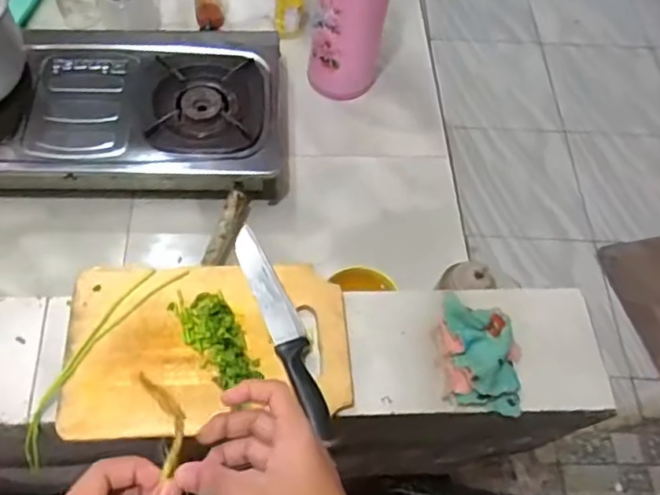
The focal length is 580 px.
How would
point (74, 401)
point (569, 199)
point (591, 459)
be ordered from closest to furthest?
point (74, 401) → point (591, 459) → point (569, 199)

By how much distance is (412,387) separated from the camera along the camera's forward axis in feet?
2.060

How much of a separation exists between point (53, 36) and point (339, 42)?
25.56 inches

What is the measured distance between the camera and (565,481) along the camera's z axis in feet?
4.589

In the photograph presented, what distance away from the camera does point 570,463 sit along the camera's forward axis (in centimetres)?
140.8

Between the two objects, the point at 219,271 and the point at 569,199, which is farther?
the point at 569,199

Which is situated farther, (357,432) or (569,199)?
(569,199)

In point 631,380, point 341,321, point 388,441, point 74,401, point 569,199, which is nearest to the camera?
point 74,401

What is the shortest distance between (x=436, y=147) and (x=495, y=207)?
2.425ft

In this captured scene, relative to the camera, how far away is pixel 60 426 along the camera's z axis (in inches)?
22.12

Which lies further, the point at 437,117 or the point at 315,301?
the point at 437,117

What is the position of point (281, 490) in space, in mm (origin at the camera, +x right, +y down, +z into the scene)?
(-31, 147, 362)

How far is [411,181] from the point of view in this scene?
3.542 ft

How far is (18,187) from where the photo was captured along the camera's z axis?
949 mm

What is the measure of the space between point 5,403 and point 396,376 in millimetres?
403

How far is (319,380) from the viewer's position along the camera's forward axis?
0.614 m

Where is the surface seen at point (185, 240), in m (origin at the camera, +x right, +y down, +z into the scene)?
(-0.276, -0.014, 1.082)

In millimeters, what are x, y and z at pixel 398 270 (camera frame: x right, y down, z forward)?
(104, 34, 944)

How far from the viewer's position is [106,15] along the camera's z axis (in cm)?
119.8

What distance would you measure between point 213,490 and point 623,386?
4.905 ft

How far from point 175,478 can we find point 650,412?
1507mm

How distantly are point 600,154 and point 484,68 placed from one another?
48.0cm

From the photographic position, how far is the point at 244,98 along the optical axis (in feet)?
3.311
